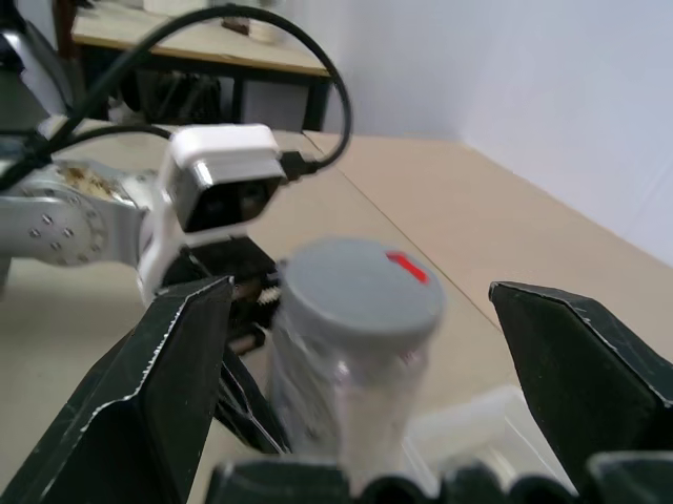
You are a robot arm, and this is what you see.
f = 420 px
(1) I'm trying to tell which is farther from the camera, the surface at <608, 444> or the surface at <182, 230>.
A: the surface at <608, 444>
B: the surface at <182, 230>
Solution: B
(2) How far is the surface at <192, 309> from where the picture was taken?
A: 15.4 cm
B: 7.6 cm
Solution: B
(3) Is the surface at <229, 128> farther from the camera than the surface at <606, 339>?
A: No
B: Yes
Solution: B
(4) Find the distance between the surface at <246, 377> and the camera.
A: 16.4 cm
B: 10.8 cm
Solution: A
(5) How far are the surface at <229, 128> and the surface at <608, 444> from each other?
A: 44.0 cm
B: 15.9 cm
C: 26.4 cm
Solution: B
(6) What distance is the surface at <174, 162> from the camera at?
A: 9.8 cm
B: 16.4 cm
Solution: B
